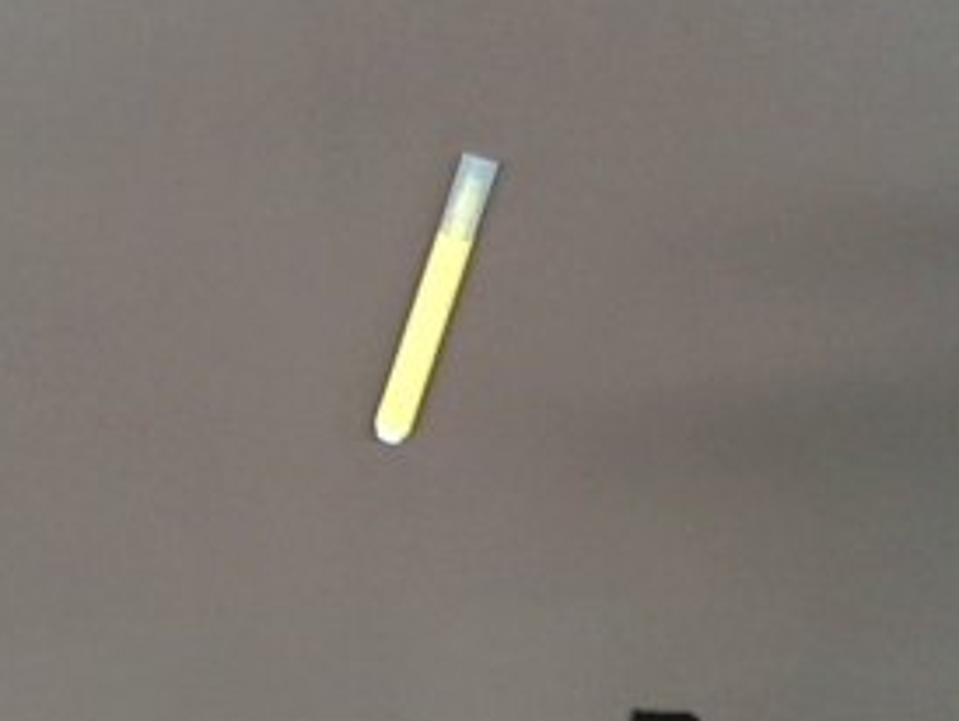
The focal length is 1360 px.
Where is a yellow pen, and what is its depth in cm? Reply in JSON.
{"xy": [474, 180], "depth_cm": 57.7}
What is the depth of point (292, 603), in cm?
62.8
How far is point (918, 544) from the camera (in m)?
0.604
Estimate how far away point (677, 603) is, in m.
0.617
